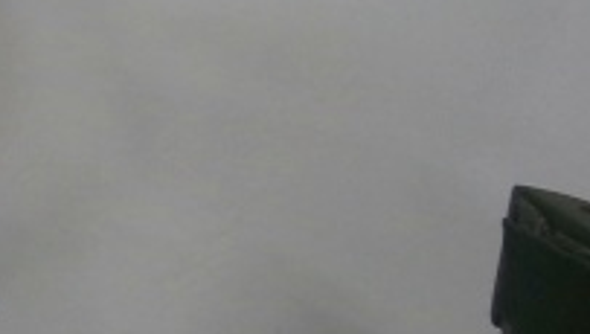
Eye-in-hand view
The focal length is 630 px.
I'd like the distance from the camera to the spot at (138, 123). Measure in mm. No need to be exact. 175 mm
Has the spot at (446, 129) got more than 100 mm of space between it and the camera? yes
Guess how far the spot at (579, 164) is from the lens. Measure in mm. No need to be exact. 170 mm
